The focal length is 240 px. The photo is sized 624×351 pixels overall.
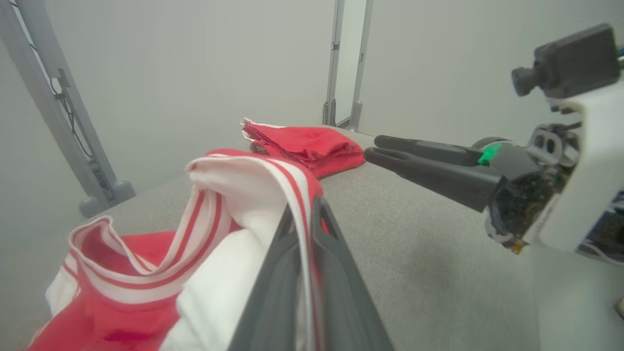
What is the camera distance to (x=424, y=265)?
26.3 cm

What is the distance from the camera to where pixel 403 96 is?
960 mm

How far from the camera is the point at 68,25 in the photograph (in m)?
0.41

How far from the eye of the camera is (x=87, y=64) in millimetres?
453

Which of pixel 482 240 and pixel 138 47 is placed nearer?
pixel 482 240

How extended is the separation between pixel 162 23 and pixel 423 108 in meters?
0.88

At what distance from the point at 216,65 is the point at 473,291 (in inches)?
29.67

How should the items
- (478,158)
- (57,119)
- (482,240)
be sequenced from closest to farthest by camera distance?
(478,158) → (482,240) → (57,119)

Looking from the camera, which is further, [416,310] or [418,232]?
[418,232]

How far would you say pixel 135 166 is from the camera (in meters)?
0.60

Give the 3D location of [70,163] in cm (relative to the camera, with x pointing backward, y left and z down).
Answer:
(-48.1, 50.1, -1.8)

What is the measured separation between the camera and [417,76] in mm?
899

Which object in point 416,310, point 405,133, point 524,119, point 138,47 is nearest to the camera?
point 416,310

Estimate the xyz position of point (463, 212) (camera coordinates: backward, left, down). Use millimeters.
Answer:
(-347, -221, 60)

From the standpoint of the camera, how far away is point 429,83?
880mm

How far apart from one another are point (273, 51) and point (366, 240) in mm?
771

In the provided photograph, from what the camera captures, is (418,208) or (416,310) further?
(418,208)

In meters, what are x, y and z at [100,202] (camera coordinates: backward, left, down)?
(-0.555, 0.501, 0.074)

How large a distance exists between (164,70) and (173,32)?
93mm

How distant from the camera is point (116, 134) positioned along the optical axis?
1.776 feet

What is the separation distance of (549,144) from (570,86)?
0.05 m

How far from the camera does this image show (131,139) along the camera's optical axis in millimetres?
571

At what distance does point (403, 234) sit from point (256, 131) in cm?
26.0
